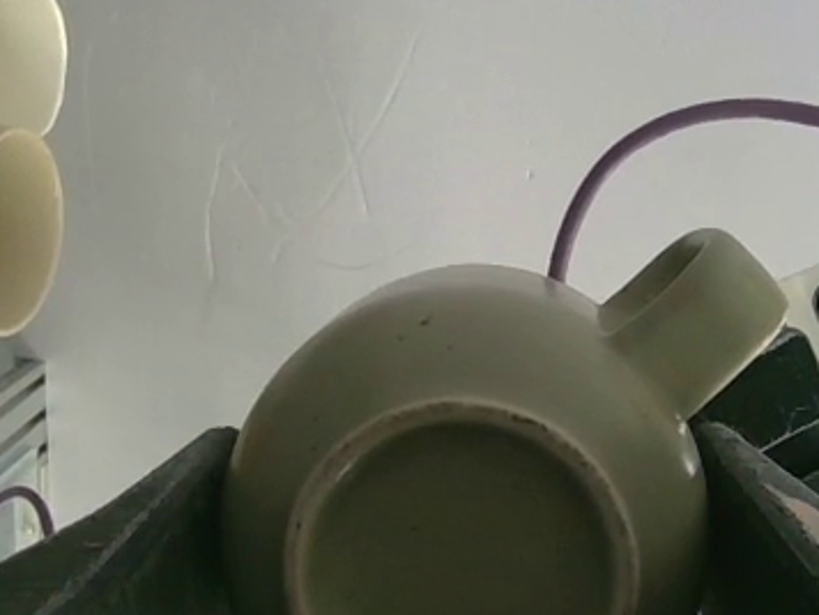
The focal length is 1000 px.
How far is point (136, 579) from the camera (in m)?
0.094
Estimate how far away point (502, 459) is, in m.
0.109
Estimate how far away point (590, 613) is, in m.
0.111
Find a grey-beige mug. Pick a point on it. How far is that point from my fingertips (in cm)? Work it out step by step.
Where the fingertips would meet: at (467, 443), depth ≈ 14.9 cm
Grey-beige mug: at (468, 500), depth ≈ 11.0 cm
Ahead = object depth − fingertip depth = 11.0 − 14.9 = -3.9 cm
Right of the fingertips ≈ 0.1 cm
Down from the fingertips ≈ 0.2 cm
Straight-line distance = √(ahead² + right² + down²) = √((-3.9)² + 0.1² + 0.2²) = 3.9 cm
